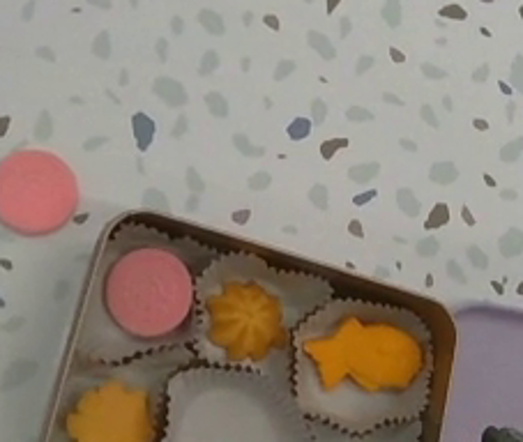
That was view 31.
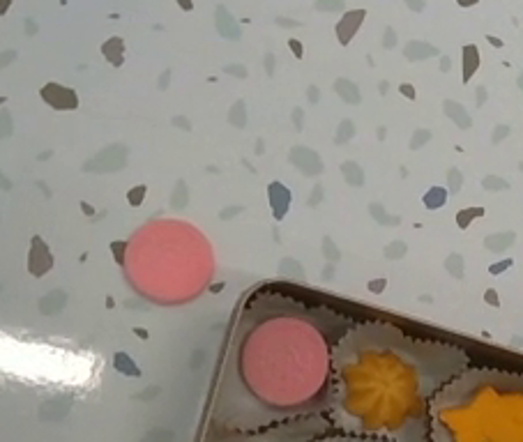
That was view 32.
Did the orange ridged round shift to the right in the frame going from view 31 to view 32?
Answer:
Yes
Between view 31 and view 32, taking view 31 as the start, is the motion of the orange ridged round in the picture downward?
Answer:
Yes
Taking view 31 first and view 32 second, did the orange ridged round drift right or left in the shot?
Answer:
Right
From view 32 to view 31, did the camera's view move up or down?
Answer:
Down
